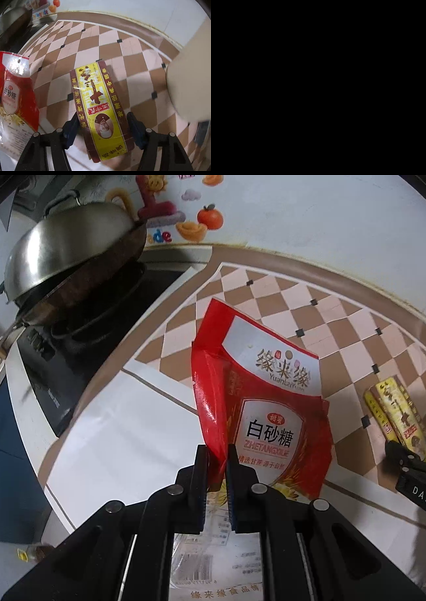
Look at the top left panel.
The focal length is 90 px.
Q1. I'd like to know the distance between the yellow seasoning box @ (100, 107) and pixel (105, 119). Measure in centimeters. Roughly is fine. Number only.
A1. 1

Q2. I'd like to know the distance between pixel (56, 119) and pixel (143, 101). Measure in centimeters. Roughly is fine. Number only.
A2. 10

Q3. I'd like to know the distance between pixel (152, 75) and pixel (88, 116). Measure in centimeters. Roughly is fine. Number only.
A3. 9

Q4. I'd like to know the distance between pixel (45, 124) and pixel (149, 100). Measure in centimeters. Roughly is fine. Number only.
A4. 13

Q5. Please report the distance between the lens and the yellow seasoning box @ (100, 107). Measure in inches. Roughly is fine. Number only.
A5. 3

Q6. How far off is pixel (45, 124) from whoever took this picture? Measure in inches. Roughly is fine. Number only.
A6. 3

